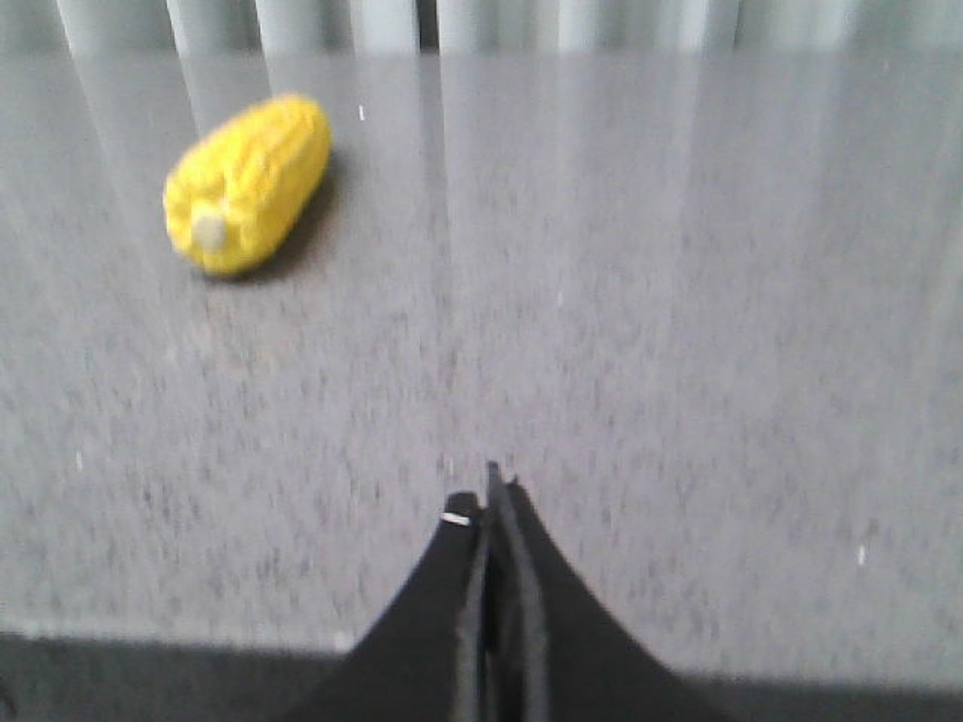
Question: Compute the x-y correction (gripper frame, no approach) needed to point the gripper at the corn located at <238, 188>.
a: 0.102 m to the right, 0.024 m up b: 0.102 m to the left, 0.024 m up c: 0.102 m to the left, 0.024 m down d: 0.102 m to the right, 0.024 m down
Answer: b

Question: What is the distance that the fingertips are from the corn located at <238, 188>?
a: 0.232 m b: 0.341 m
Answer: a

